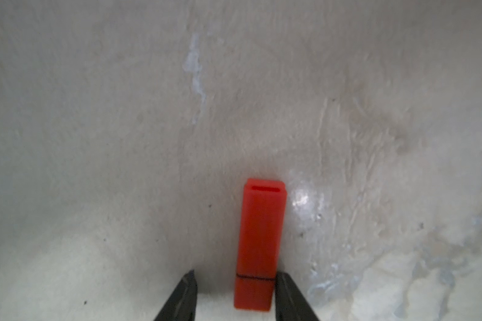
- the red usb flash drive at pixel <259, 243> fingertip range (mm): 28
